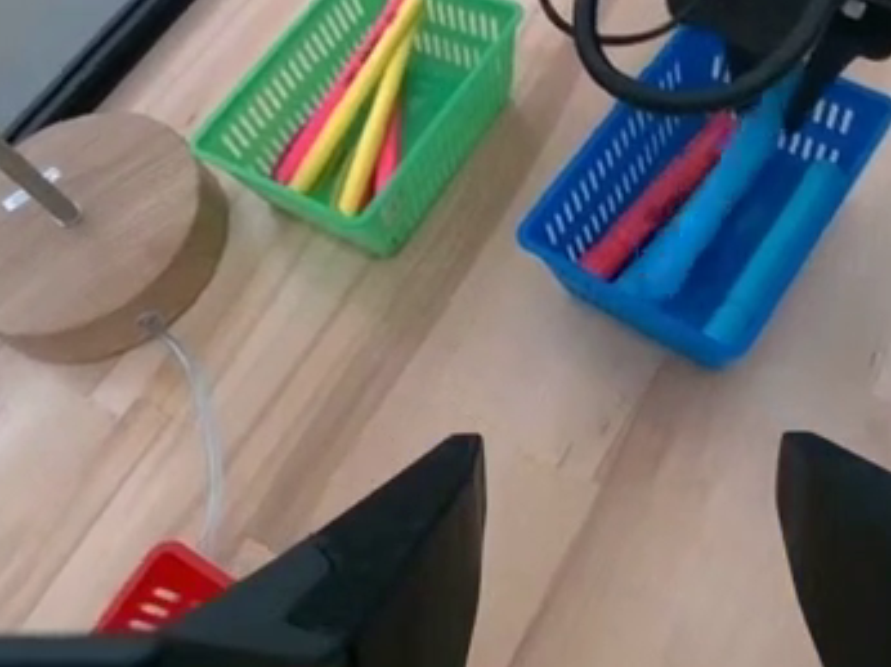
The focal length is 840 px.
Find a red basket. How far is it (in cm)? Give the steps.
Location: (176, 580)
Opposite edges: (102, 619), (205, 560)
Size in pixels = sqrt((205 - 102)**2 + (619 - 560)**2) = 119 px
Real size ~ 4.2 cm
Depth = focal length * real size / size in pixels = 840 * 4.2 / 119 = 29.6 cm
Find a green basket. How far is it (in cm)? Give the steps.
Location: (480, 16)
Opposite edges: (288, 31), (464, 156)
Size in pixels = sqrt((464 - 288)**2 + (156 - 31)**2) = 216 px
Real size ~ 11.9 cm
Depth = focal length * real size / size in pixels = 840 * 11.9 / 216 = 46.3 cm
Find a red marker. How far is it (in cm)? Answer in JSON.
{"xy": [645, 217], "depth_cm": 41.3}
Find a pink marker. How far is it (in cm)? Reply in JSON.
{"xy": [294, 153], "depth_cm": 45.5}
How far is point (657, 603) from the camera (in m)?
0.349
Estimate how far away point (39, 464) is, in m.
0.407
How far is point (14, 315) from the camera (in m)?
0.409
